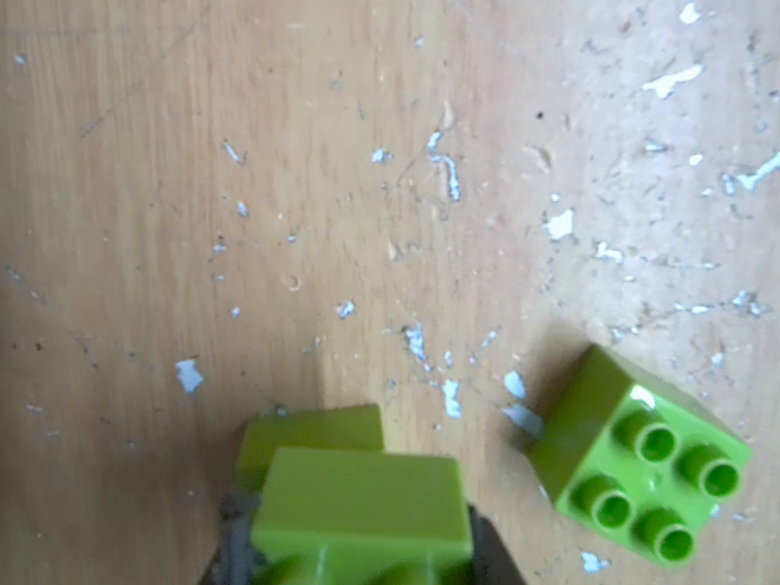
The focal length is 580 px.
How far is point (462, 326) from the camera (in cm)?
13.6
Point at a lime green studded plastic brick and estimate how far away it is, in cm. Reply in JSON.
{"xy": [637, 459], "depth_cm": 12.4}
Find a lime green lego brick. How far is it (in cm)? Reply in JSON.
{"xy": [349, 427], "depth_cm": 13.0}
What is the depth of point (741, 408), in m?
0.142
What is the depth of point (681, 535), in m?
0.126
